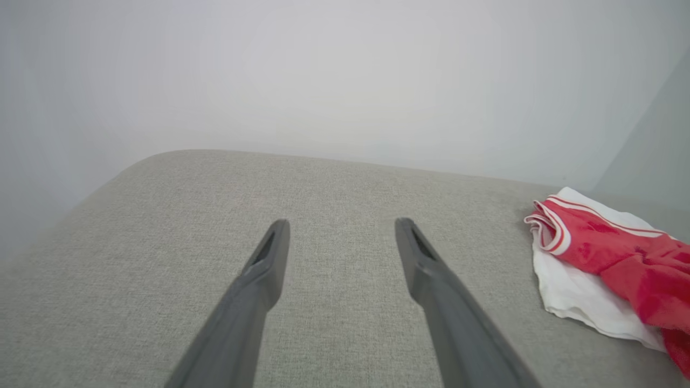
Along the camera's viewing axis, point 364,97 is 55.0 cm out.
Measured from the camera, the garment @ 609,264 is 25.6 cm away.
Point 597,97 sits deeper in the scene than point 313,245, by 30.0 cm.
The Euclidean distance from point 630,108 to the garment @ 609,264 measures 58.4 cm.
